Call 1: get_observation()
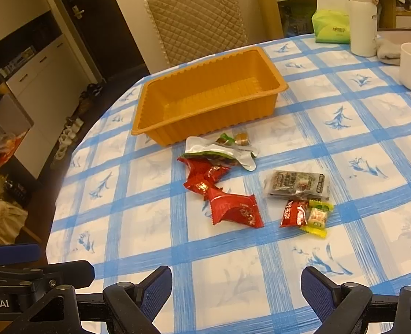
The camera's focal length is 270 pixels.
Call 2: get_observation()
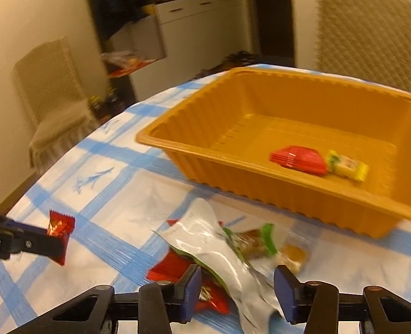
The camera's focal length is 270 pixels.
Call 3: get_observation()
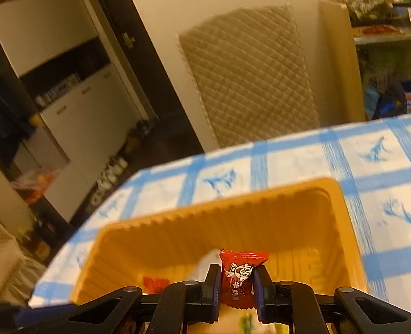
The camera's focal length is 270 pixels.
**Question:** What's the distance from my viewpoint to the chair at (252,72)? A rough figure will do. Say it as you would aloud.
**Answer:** Ninety-six centimetres.

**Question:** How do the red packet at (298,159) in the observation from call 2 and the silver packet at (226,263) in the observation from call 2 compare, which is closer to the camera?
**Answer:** The silver packet.

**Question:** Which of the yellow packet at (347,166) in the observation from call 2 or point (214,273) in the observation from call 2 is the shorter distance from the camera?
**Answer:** Point (214,273) in the observation from call 2.

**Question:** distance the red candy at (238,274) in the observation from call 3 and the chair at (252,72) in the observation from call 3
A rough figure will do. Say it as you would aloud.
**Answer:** Ninety-four centimetres.

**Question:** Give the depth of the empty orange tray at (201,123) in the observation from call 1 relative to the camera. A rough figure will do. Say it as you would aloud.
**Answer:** Forty-eight centimetres.

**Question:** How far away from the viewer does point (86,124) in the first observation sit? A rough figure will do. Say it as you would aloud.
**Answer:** Two hundred fifty-nine centimetres.

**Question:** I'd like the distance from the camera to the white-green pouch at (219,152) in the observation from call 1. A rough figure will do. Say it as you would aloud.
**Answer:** Forty-one centimetres.

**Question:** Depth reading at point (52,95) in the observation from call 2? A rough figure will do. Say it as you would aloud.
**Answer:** One hundred seventy-two centimetres.

